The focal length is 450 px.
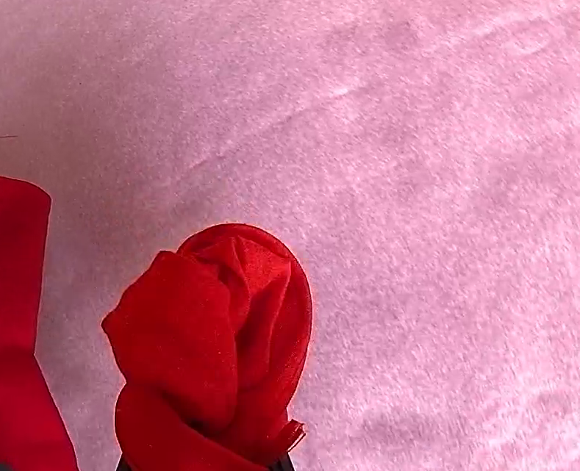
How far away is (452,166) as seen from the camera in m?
0.196

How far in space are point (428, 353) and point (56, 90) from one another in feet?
0.928

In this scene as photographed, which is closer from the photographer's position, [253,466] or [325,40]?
[253,466]

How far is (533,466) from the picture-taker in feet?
0.505

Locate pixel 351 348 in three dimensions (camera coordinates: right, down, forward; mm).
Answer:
(27, 47, 188)

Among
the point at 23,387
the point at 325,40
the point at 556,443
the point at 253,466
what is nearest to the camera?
the point at 253,466

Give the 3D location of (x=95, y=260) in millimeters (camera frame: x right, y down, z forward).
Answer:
(-107, 11, 236)

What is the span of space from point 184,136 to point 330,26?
10.1 cm

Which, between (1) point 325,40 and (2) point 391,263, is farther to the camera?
(1) point 325,40

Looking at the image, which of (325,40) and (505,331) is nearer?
(505,331)

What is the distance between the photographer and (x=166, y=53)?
0.256 meters

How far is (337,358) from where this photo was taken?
0.189 meters

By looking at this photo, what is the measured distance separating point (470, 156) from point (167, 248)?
0.154 meters

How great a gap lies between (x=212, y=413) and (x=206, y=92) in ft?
0.613

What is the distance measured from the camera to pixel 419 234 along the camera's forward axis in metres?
0.193

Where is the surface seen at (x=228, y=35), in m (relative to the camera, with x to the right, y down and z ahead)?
(-0.029, -0.118, 0.246)

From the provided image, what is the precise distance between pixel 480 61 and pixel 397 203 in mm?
91

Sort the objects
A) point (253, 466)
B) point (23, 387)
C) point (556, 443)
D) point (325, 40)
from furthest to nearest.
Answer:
point (325, 40) → point (23, 387) → point (556, 443) → point (253, 466)

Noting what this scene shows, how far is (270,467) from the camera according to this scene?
101 mm

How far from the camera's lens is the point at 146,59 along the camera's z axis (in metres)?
0.260

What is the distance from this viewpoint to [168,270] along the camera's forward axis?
4.27 inches

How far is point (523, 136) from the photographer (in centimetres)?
19.0

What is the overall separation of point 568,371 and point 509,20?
174mm
